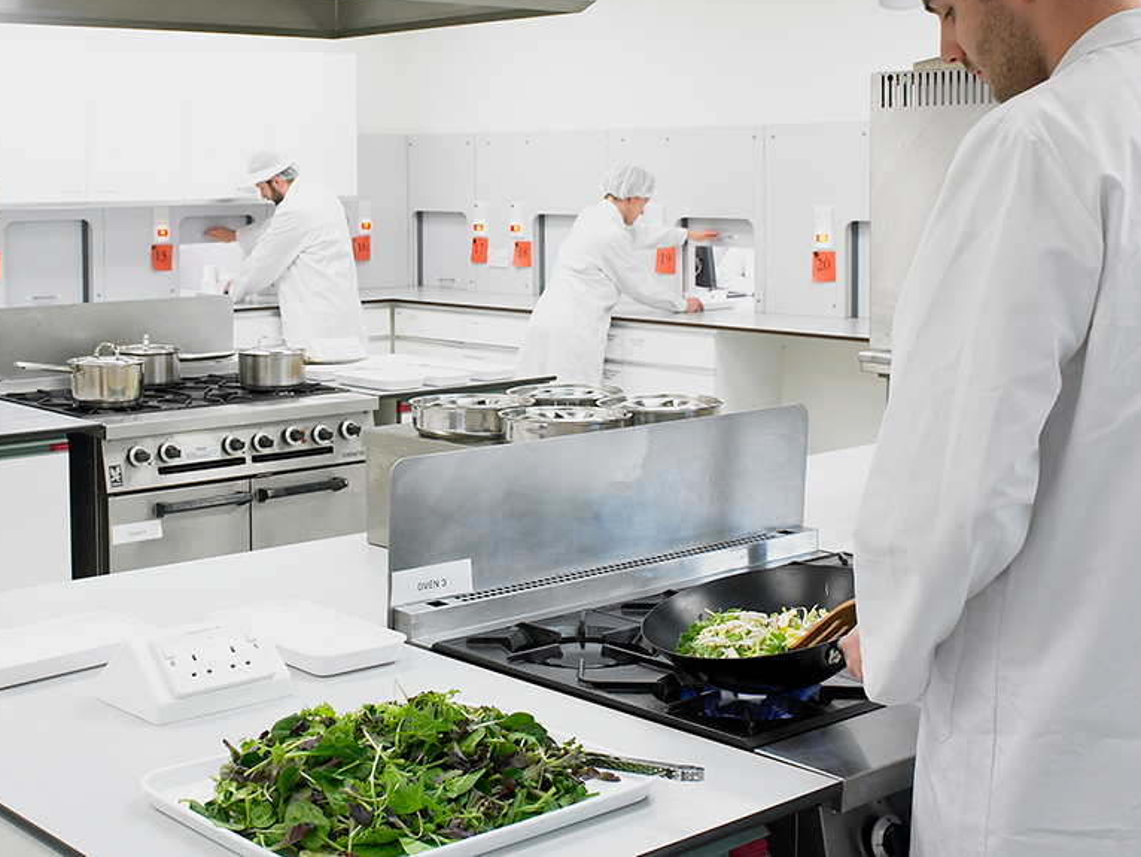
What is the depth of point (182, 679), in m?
1.745
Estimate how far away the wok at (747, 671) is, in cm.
191.6
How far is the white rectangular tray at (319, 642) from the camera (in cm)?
194.2
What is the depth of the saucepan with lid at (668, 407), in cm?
260.2
